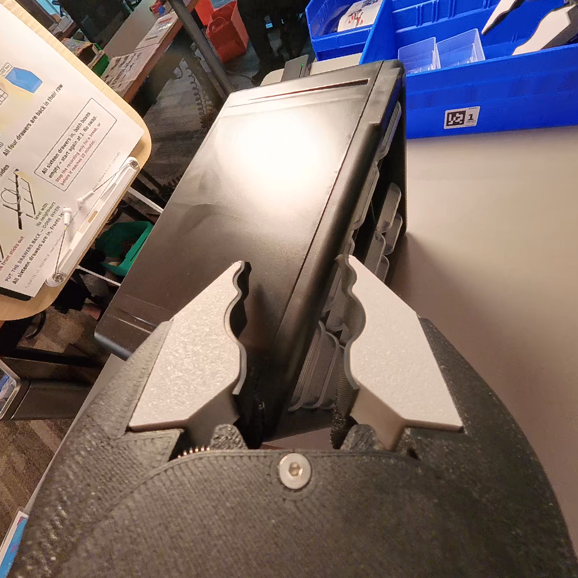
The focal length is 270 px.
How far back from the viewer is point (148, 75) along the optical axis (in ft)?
4.93

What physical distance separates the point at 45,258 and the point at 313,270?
0.40m

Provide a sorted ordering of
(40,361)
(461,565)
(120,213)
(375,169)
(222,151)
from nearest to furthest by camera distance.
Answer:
(461,565) < (375,169) < (222,151) < (40,361) < (120,213)

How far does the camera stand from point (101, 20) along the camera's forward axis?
259.4cm

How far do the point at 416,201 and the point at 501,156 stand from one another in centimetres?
11.9

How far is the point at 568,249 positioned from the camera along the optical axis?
0.28m

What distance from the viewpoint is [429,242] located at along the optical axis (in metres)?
0.35

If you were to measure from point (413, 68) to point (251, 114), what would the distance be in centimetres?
42.5

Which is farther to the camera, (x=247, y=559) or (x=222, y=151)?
(x=222, y=151)

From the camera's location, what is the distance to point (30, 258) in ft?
1.14

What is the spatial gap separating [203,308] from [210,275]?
79 millimetres

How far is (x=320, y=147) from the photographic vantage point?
0.18 metres

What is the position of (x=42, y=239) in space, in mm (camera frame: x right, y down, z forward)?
(-319, -63, 353)

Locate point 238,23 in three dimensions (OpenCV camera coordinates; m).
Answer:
(-0.476, -2.547, 2.599)

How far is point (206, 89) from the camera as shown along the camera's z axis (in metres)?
2.15

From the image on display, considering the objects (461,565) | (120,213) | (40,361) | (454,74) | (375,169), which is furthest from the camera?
(120,213)

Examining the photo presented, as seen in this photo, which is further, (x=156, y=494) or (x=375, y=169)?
(x=375, y=169)

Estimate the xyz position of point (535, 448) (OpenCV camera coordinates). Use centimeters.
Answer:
(22.3, 14.5, 23.5)

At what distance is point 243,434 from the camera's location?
12.8 cm

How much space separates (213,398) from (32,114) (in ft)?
1.49

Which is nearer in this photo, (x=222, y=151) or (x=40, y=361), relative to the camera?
(x=222, y=151)

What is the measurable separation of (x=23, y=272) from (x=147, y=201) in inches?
7.76

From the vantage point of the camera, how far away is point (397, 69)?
0.596 feet
